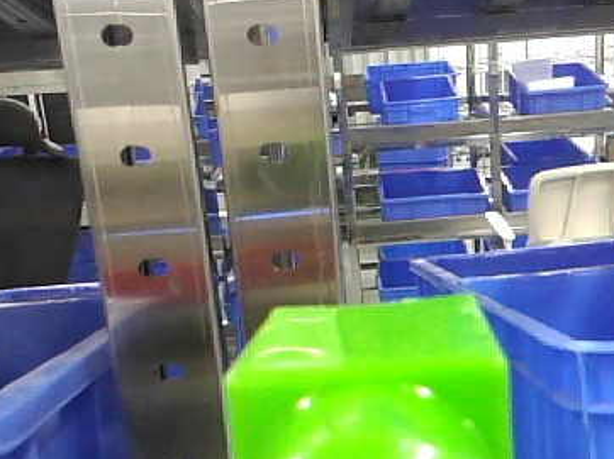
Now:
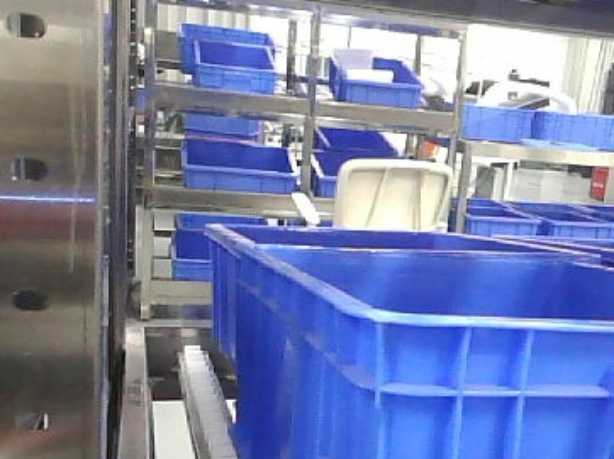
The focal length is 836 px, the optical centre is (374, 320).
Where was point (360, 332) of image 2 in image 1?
[563, 360]
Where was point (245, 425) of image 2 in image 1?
hidden
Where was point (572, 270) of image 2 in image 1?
out of view
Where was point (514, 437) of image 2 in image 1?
out of view
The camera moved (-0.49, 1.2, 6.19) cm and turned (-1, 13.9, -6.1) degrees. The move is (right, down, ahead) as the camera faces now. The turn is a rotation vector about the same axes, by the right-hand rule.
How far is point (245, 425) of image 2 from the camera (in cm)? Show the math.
In image 1: hidden, so can't triangulate
Depth by eye ≈ 62.0 cm
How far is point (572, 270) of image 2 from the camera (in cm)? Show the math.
In image 1: out of view, so can't triangulate
Depth by eye ≈ 76.5 cm
